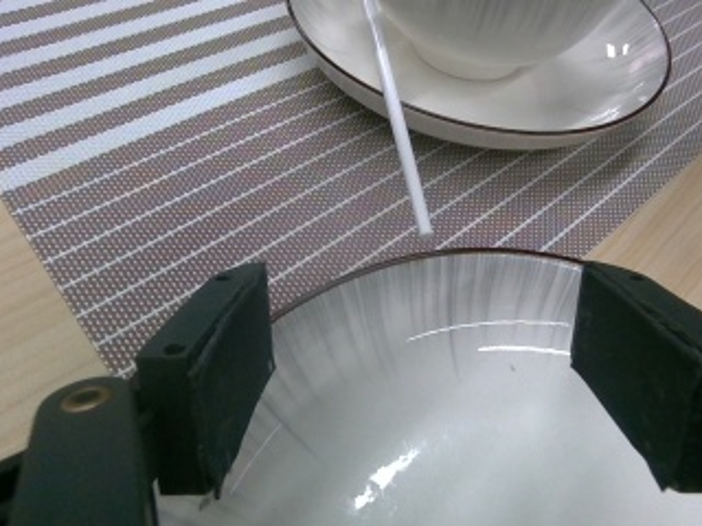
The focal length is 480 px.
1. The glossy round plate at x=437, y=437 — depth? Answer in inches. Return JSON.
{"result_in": 5.2}
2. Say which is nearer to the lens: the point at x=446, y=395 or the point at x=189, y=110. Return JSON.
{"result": "point at x=446, y=395"}
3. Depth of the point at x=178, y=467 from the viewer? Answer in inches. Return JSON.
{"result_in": 2.7}
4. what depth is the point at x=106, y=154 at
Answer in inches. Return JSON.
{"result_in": 7.6}
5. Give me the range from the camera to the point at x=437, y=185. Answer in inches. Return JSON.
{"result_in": 7.8}
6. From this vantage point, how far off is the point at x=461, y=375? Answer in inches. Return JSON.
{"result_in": 5.4}
